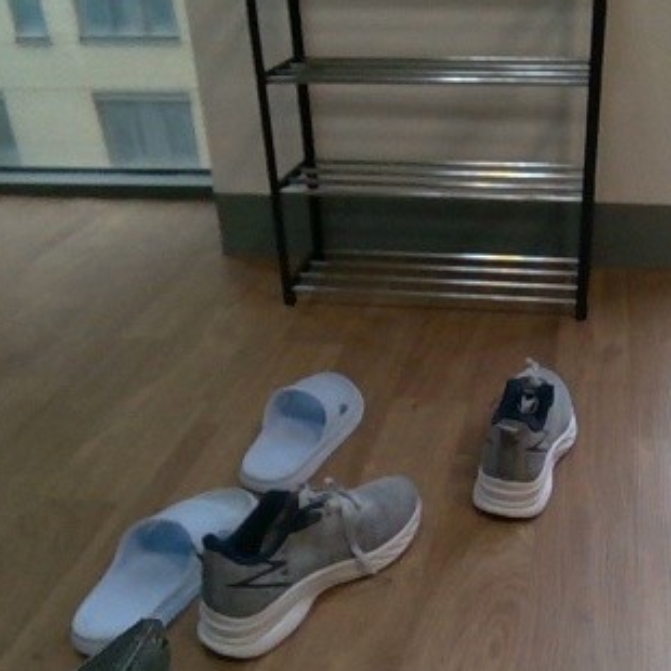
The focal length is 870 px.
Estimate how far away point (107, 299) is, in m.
1.534
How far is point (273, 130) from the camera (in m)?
1.538
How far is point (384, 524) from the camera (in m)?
0.900
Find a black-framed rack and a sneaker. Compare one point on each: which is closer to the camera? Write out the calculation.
Black-framed rack: pixel (479, 275), depth ≈ 161.9 cm
Sneaker: pixel (306, 544), depth ≈ 84.3 cm
Compare the depths: 84.3 < 161.9
Closer to the camera: sneaker
